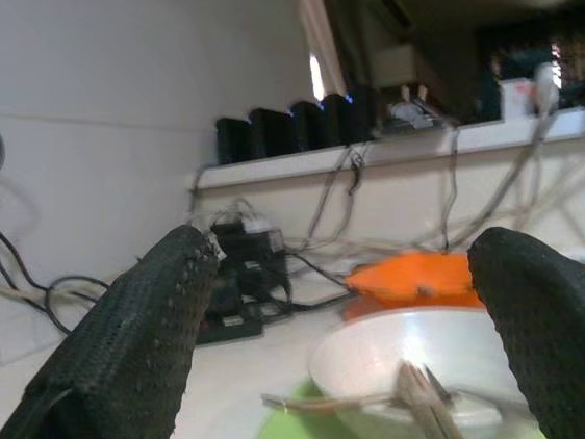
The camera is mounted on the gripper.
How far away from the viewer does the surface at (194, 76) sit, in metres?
Roughly 0.926 metres.
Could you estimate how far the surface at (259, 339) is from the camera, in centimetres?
Roughly 53.4 centimetres.
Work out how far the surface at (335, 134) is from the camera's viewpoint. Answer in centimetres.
Roughly 78.9 centimetres.
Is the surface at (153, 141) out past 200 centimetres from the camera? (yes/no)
No.
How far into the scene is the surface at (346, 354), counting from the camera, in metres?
Roughly 0.322 metres.
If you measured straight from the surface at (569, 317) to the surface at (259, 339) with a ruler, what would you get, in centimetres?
Roughly 49.5 centimetres.
